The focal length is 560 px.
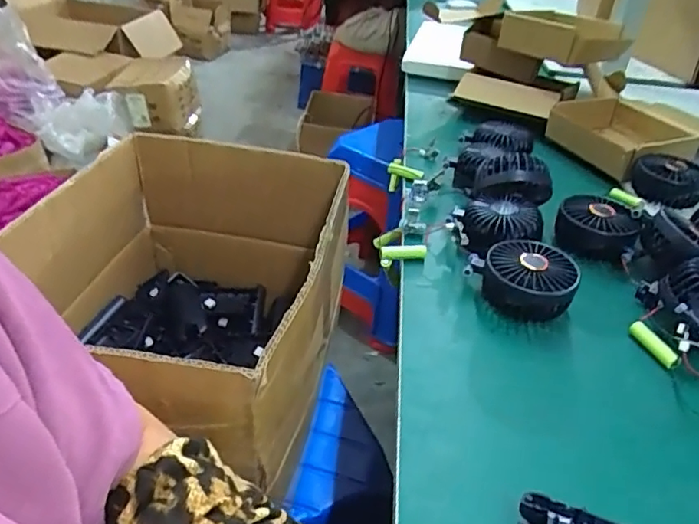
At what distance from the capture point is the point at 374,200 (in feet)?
4.362

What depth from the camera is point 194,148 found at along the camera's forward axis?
64.8cm

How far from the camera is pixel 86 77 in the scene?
206.2cm

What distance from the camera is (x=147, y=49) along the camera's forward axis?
2152 mm

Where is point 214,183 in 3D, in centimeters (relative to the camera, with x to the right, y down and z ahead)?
(-16.2, -9.4, 67.3)

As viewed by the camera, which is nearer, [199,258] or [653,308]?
[653,308]

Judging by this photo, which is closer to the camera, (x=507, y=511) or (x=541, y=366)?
(x=507, y=511)

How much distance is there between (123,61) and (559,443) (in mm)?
2079

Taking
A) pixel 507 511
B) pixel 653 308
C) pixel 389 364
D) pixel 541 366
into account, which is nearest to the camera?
pixel 507 511

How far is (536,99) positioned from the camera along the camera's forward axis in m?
0.864

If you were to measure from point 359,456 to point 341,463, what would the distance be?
22 millimetres

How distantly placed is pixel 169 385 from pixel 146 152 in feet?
1.192

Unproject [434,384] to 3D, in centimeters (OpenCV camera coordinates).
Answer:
(6.9, 9.9, 45.3)

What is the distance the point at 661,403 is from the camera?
1.519 ft

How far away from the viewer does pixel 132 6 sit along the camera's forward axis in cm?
250.8

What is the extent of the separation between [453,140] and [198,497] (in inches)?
26.27

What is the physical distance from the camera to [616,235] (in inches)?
23.51

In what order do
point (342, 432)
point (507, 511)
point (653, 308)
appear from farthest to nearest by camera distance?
point (342, 432), point (653, 308), point (507, 511)

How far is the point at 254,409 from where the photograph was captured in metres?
0.383

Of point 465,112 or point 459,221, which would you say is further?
point 465,112

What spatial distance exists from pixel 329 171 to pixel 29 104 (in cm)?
153.1

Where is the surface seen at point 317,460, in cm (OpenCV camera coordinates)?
(-3.7, 23.2, 65.4)

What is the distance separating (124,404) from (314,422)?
42.2cm
